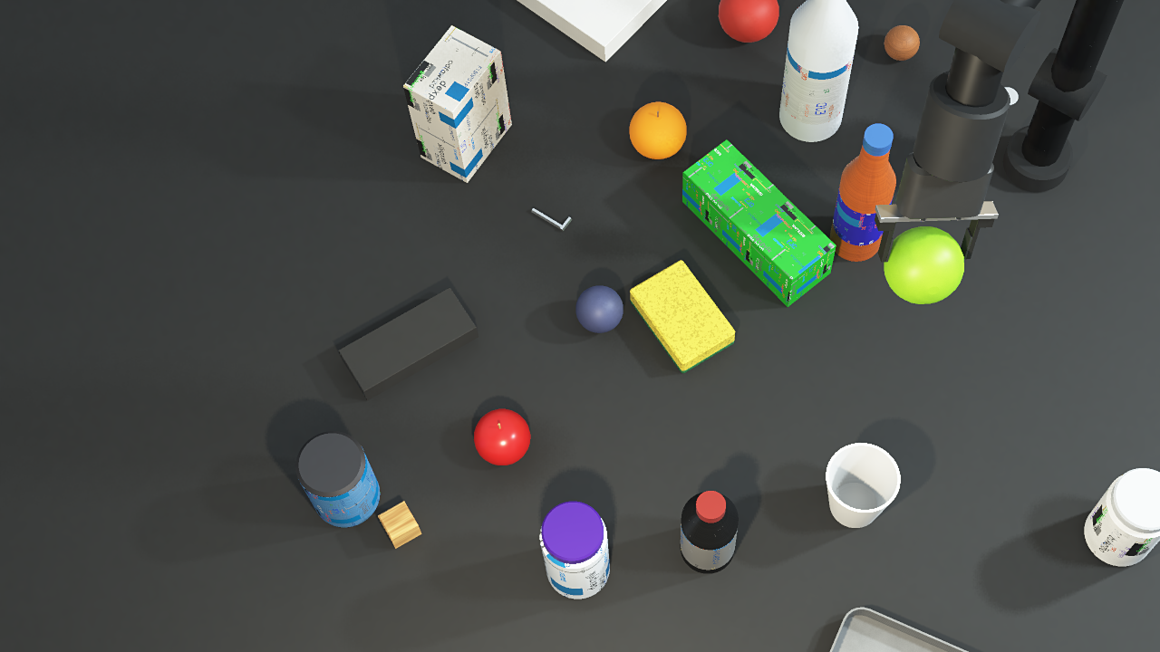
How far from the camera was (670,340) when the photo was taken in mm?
1887

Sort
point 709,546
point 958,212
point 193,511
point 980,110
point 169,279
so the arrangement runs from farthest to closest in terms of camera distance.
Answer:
1. point 169,279
2. point 193,511
3. point 709,546
4. point 958,212
5. point 980,110

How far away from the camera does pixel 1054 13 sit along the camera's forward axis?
2.087 metres

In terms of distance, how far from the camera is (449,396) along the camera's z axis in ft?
6.242

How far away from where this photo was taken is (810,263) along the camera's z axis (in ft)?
6.150

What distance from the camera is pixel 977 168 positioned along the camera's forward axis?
1.485 metres

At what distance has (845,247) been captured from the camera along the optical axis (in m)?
1.930

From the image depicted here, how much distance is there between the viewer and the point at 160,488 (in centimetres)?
187.0

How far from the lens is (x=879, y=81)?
6.744ft

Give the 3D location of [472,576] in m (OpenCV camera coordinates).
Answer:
(-0.116, 0.271, 1.812)

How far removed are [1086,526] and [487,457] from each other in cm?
64.9

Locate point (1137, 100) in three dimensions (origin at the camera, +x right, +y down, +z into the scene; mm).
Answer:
(676, -273, 2028)

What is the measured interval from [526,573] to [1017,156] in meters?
0.753

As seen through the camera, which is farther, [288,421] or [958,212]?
[288,421]

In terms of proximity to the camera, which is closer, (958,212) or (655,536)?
(958,212)

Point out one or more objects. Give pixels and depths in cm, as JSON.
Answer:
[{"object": "bottle", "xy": [862, 196], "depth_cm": 182.3}, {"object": "jar", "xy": [1126, 519], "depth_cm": 168.0}]

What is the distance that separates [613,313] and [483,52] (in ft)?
1.096

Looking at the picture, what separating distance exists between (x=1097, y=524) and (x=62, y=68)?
4.461 feet
